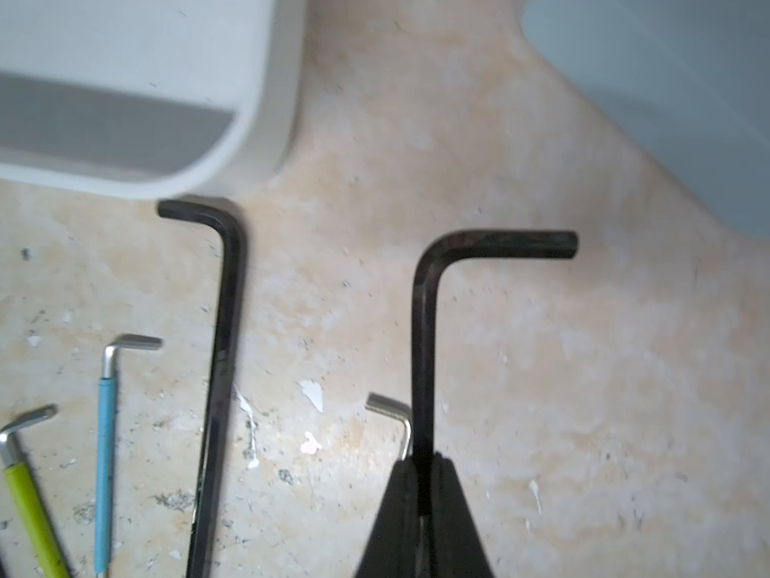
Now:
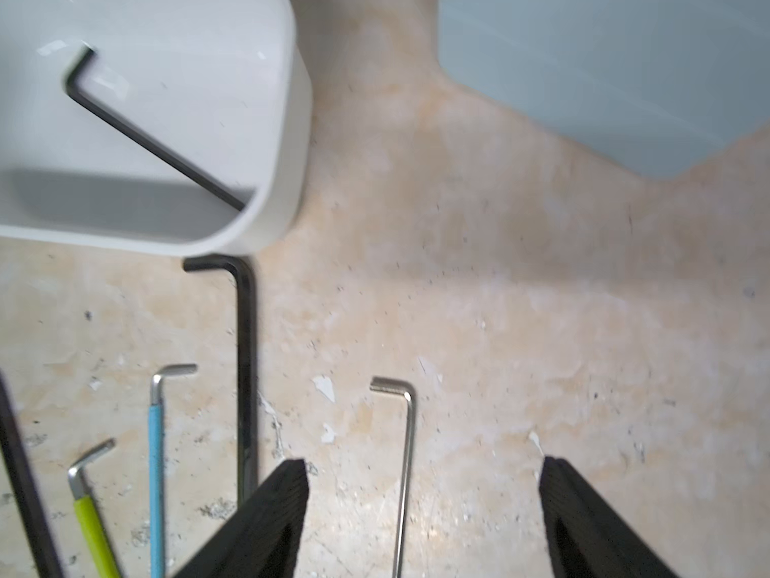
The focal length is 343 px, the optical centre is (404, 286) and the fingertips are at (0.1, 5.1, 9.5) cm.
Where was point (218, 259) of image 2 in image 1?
[202, 212]
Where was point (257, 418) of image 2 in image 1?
[229, 413]
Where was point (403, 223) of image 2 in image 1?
[434, 221]
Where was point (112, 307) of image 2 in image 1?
[58, 250]
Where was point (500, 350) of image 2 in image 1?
[518, 390]
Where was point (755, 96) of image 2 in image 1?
out of view
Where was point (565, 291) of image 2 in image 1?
[603, 339]
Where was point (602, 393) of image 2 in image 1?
[615, 455]
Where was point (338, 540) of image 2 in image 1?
[306, 552]
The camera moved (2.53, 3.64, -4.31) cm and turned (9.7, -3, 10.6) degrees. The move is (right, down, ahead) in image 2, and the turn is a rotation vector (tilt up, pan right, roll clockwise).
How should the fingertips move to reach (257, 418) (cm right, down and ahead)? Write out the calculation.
Match in image 1: (229, 413)
Lens distortion: small
Corrected for the turn = (229, 413) rotated by (-9.7, 3, -10.6) degrees = (270, 511)
Disparity in y = 511 - 418 = 93 px
Pixels from centre = 511 - 286 = 225 px
Depth = (focal length * move down - pixels from centre * move ahead) / disparity = (343 * 3.64 - 225 * (-4.31)) / 93 = (1248.52 - (-969.75)) / 93 = 2218.27 / 93 = 23.9 cm
Right of the camera: about -10.4 cm
Down from the camera: about 8.6 cm
Offset = (right, down, depth) - fingertips = (-10.4, 8.6, 23.9) - (0.1, 5.1, 9.5) = (-10.5, 3.5, 14.4) cm
Between the fingers? no
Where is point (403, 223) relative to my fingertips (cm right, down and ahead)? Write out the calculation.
Match in image 1: (434, 221)
Lens distortion: small
Corrected for the turn = (434, 221) rotated by (-9.7, 3, -10.6) degrees = (444, 273)
Disparity in y = 273 - 223 = 50 px
Pixels from centre = 273 - 286 = -13 px
Depth = (focal length * move down - pixels from centre * move ahead) / disparity = (343 * 3.64 - (-13) * (-4.31)) / 50 = (1248.52 - 56.03) / 50 = 1192.49 / 50 = 23.8 cm
Right of the camera: about -0.1 cm
Down from the camera: about -4.1 cm
Offset = (right, down, depth) - fingertips = (-0.1, -4.1, 23.8) - (0.1, 5.1, 9.5) = (-0.2, -9.2, 14.3) cm
Between the fingers? no
